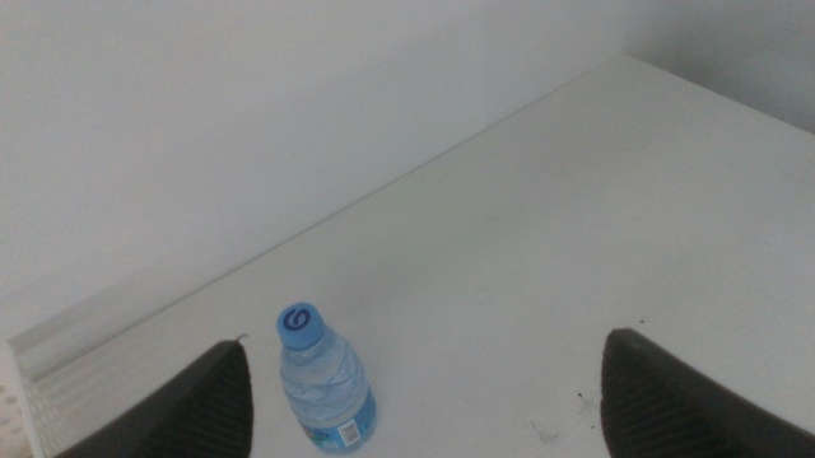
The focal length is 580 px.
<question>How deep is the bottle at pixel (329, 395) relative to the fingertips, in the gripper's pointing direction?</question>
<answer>26.2 centimeters</answer>
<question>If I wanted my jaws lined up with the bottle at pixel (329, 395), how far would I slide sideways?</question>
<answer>left: 6.4 centimeters</answer>
